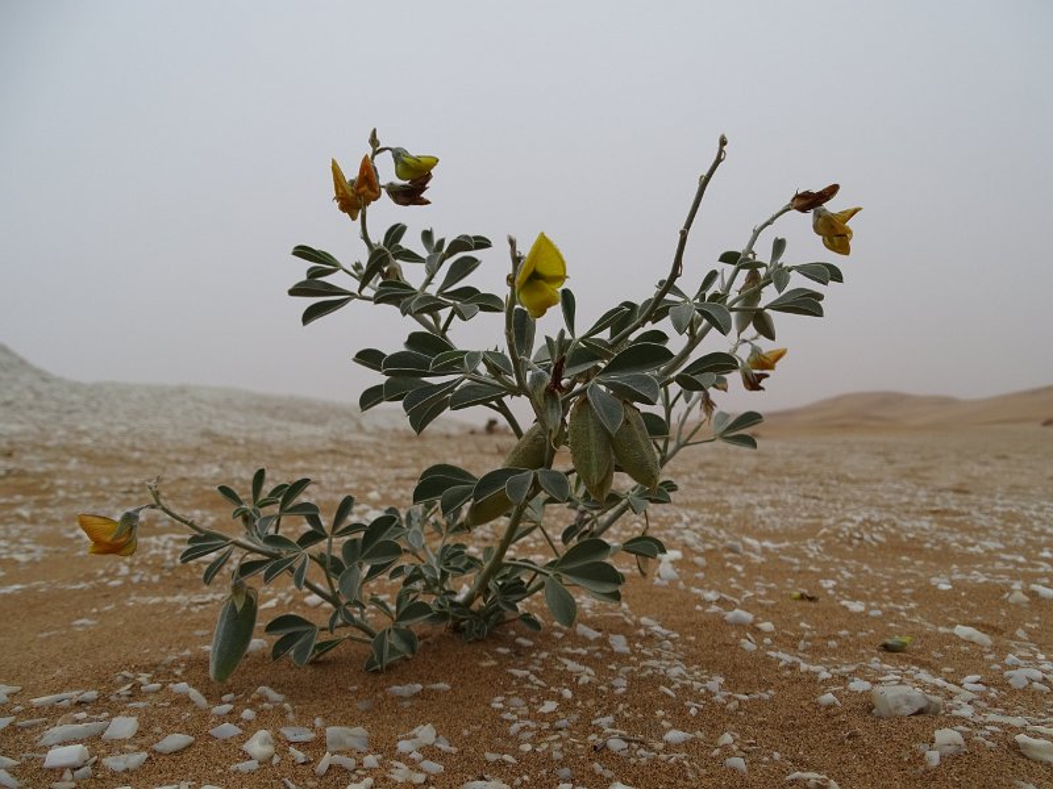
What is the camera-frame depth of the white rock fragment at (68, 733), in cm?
27.3
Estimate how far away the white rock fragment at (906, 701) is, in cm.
28.8
